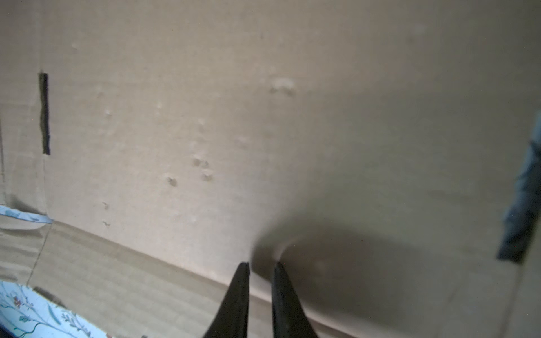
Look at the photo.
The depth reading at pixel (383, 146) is 7.7 cm.
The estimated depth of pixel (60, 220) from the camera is 16.0 cm.
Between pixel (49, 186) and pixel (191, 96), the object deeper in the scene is pixel (49, 186).
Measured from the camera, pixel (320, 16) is 7.8 cm away.
